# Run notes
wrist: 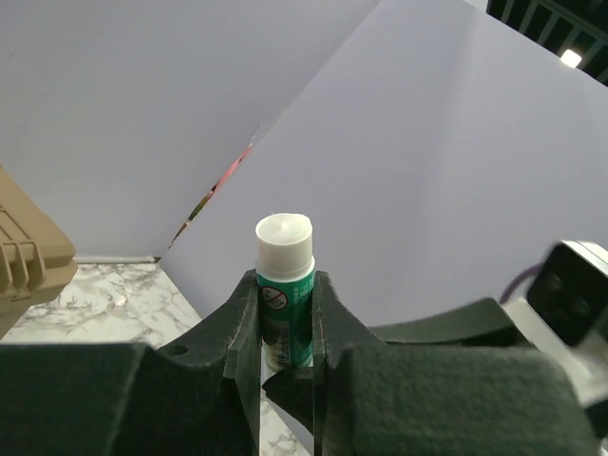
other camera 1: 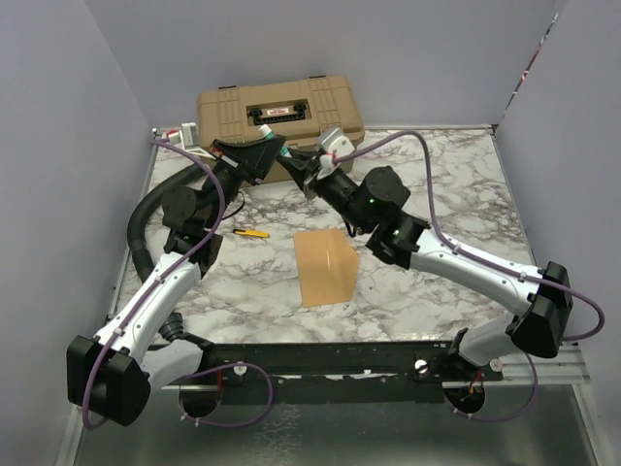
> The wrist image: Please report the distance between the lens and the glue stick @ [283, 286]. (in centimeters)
11.8
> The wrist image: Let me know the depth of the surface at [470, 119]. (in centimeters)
77.3
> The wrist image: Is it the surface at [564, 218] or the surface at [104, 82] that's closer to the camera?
surface at [104, 82]
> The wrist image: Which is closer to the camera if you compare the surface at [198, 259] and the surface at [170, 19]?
surface at [170, 19]
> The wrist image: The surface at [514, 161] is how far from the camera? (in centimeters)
74.0
